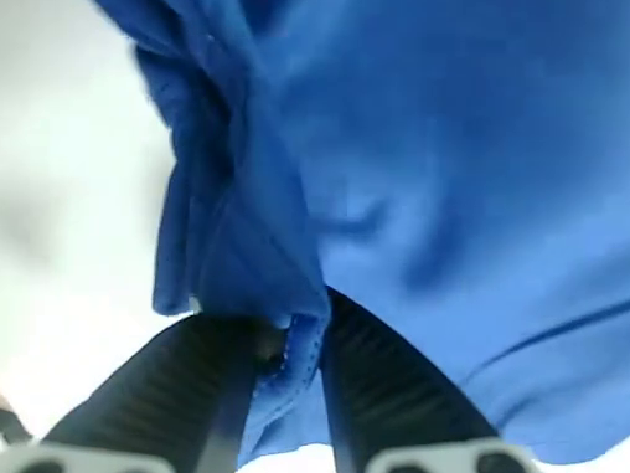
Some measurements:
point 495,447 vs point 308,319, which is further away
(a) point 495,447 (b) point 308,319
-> (b)
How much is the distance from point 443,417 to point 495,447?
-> 0.011 m
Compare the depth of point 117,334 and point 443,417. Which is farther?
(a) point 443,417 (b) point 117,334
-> (b)
